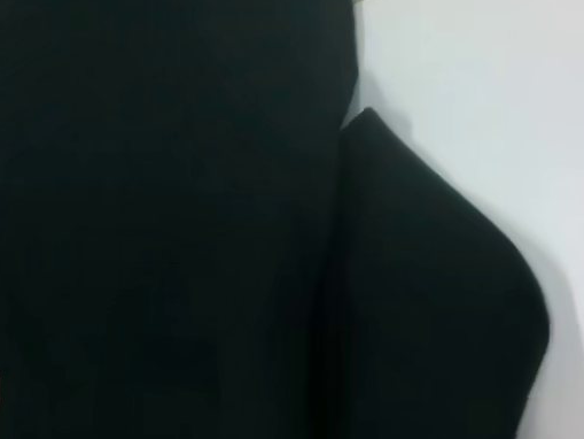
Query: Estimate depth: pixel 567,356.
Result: It's roughly 7.9 inches from the lens.
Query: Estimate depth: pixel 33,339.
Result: It's roughly 11.8 inches from the lens.
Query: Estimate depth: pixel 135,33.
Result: It's roughly 13.8 inches from the lens.
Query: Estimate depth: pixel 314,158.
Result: It's roughly 10.6 inches from the lens.
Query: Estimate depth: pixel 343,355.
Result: It's roughly 8.9 inches from the lens.
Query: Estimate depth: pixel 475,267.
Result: It's roughly 8.6 inches from the lens.
